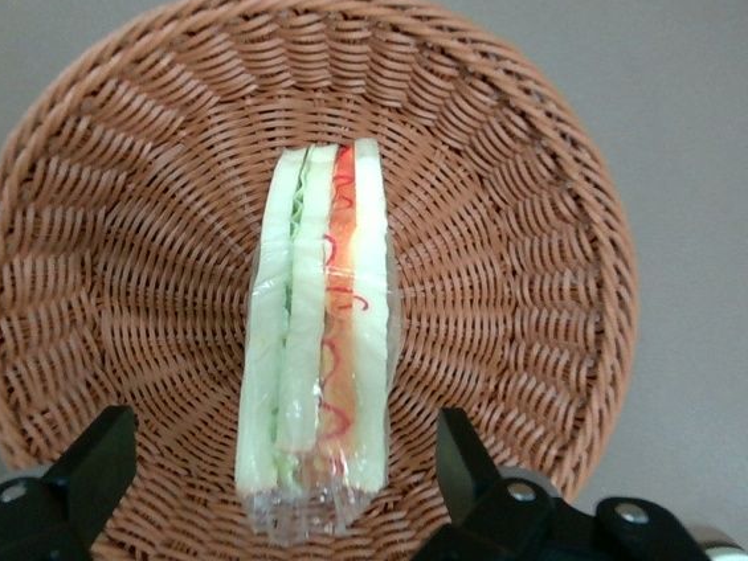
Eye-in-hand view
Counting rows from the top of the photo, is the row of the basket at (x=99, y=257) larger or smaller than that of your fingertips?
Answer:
Smaller.
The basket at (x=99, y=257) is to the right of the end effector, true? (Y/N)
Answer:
N.
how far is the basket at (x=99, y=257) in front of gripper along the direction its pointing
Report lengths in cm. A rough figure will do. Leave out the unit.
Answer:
11
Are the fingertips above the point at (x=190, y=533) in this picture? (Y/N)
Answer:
Y.
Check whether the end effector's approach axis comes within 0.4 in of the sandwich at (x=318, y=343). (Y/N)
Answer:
N.
